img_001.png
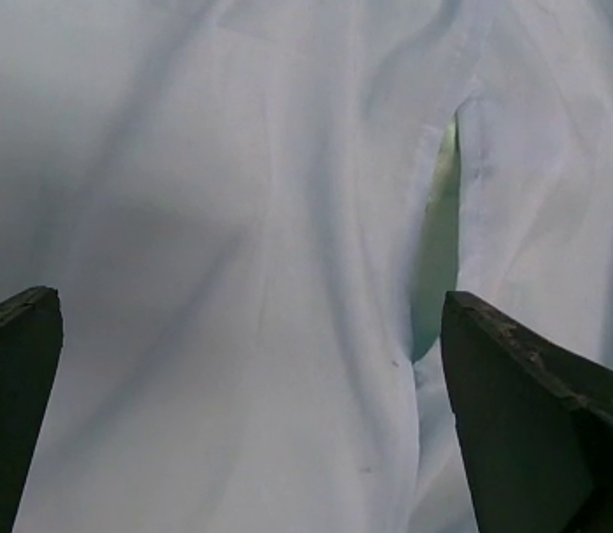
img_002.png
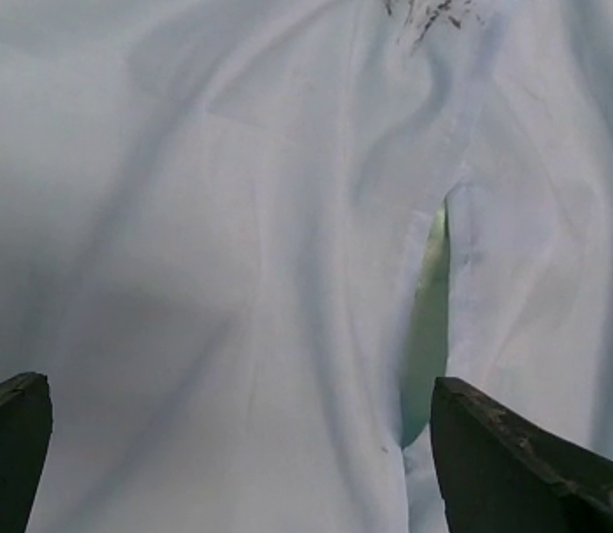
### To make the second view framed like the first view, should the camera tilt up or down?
down

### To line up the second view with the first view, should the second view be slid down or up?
up

